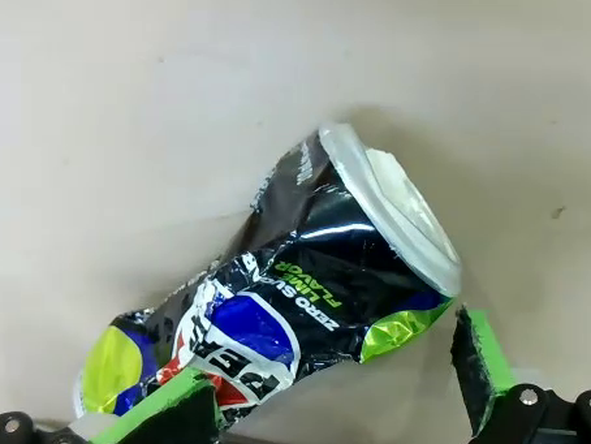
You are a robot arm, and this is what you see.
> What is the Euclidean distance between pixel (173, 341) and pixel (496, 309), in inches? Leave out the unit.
4
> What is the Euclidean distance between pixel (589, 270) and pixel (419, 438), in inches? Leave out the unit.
4
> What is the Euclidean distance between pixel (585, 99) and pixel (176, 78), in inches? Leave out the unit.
5
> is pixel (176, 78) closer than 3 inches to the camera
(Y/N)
N
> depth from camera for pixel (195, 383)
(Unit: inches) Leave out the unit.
4
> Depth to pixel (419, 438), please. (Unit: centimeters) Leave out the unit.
18
